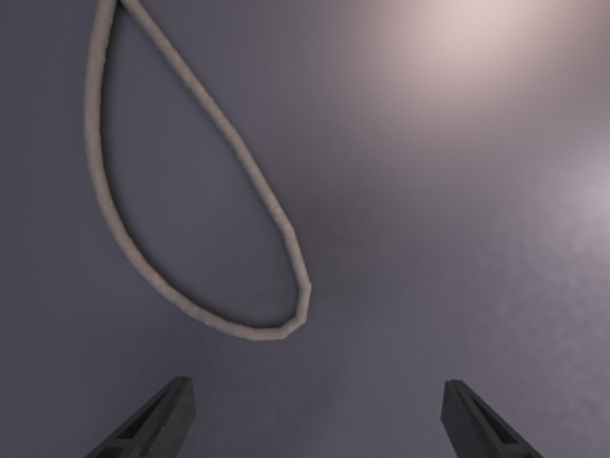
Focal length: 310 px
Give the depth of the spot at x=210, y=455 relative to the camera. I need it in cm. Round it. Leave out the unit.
18
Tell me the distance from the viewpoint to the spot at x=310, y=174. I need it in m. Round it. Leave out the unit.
0.15
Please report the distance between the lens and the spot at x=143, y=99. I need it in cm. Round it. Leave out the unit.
15
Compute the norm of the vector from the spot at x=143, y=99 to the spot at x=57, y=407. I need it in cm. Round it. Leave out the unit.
17
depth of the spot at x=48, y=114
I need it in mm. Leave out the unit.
150
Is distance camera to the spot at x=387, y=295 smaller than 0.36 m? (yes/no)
yes
